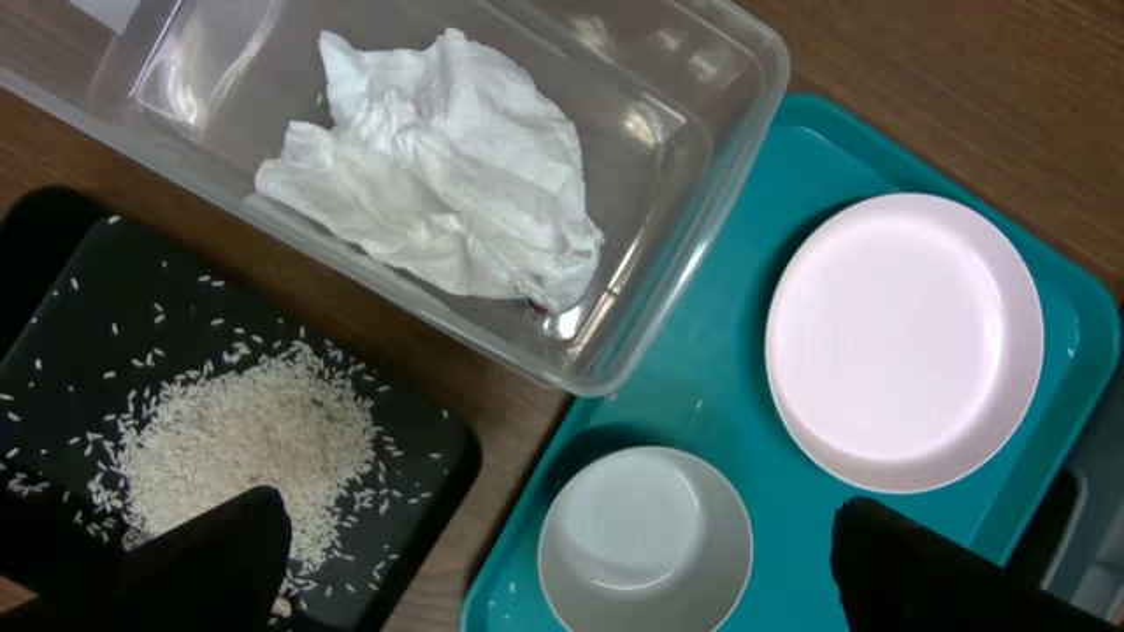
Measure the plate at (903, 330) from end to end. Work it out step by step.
Real size ≈ 19.2 cm
Endpoints: (904, 193), (904, 492)
Size in the image = 492 - 193 = 299 px
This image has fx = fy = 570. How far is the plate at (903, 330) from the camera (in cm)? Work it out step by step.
Distance from the camera = focal length · real size / size in the image = 570 · 19.2 / 299 = 36.6 cm
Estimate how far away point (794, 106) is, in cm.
35.3
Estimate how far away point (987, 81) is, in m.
0.378
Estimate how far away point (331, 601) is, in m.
0.342
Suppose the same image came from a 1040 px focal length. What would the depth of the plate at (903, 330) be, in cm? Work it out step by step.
Distance from the camera = focal length · real size / size in the image = 1040 · 19.2 / 299 = 66.8 cm
